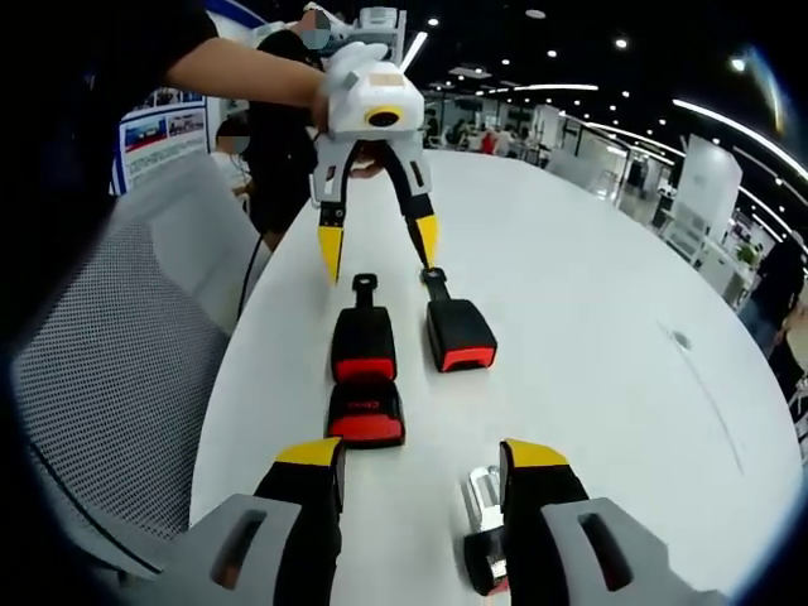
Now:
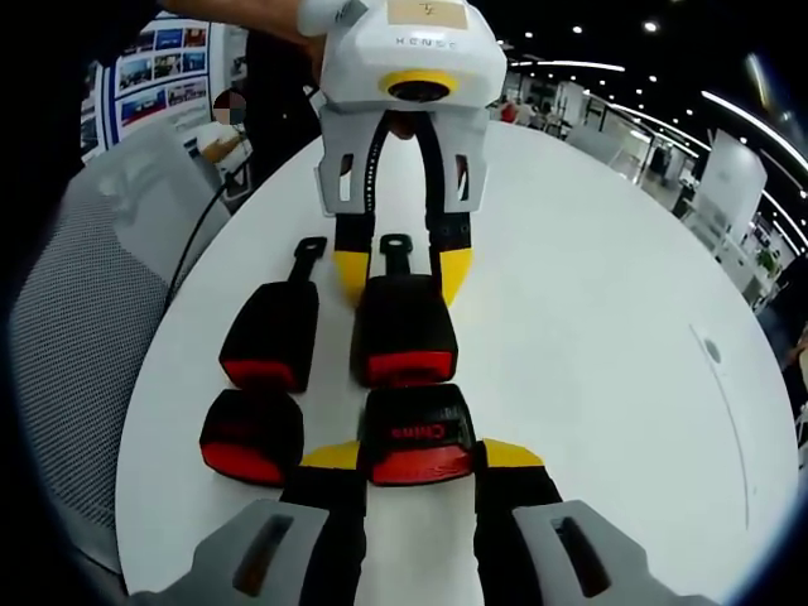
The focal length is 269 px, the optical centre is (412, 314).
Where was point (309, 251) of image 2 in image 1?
[365, 284]
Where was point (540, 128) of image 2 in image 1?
[519, 154]
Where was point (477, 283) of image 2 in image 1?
[495, 303]
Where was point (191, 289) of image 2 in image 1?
[256, 314]
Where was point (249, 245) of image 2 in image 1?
[304, 278]
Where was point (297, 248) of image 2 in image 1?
[353, 281]
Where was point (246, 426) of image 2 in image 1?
[372, 400]
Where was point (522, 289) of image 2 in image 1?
[526, 305]
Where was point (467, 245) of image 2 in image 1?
moved
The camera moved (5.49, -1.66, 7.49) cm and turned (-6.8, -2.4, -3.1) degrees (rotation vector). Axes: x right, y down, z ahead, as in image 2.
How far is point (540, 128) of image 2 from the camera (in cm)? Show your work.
In image 1: (519, 154)
Lens distortion: too large to triangulate
Depth by eye ~ 367.0 cm
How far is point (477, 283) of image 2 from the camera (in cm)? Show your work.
In image 1: (495, 303)
Lens distortion: small
Without the rotation = (495, 303) rotated by (6.8, 2.4, 3.1) degrees = (510, 275)
Disparity in x = 510 - 477 = 33 px
Pixels from centre = 510 - 412 = 98 px
Depth = (focal length * move right - pixels from centre * move ahead) / disparity = (269 * 5.49 - 98 * 7.49) / 33 = (1476.81 - 734.02) / 33 = 742.79 / 33 = 22.5 cm
